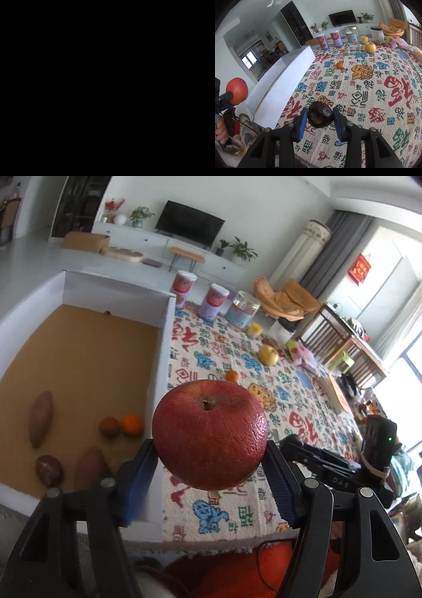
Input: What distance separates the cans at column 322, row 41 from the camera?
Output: Approx. 19.7 inches
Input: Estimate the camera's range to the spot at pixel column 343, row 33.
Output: Approx. 83.4 inches
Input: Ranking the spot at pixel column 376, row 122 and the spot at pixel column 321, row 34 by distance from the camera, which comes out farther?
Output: The spot at pixel column 321, row 34
